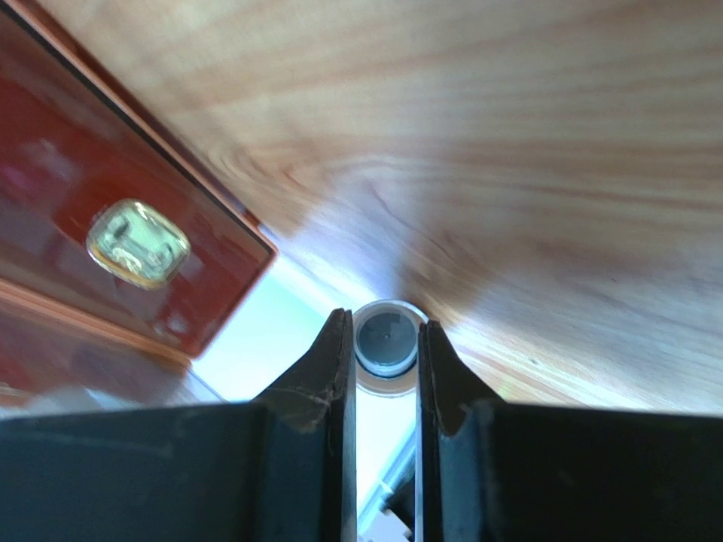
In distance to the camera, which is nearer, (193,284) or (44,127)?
(44,127)

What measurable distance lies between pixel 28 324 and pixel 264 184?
0.336ft

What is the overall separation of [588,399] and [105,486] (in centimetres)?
14.2

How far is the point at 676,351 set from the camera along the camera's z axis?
0.076 m

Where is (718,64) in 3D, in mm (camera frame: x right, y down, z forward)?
(25, -15, 33)

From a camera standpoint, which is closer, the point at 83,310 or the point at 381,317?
the point at 381,317

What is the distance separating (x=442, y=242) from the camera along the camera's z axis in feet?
0.337

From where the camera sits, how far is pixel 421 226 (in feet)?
0.336

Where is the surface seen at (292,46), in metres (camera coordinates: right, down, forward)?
(-0.010, -0.032, 0.070)

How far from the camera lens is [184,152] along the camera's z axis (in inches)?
7.94

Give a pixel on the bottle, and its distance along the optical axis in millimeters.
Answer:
(387, 345), 116 millimeters

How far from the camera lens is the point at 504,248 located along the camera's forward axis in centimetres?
8.5

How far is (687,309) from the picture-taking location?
6.3 centimetres

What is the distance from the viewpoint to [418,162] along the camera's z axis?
0.076 meters

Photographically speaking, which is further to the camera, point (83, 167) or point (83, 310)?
point (83, 310)

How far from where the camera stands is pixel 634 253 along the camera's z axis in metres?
0.060

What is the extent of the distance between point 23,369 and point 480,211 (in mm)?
188
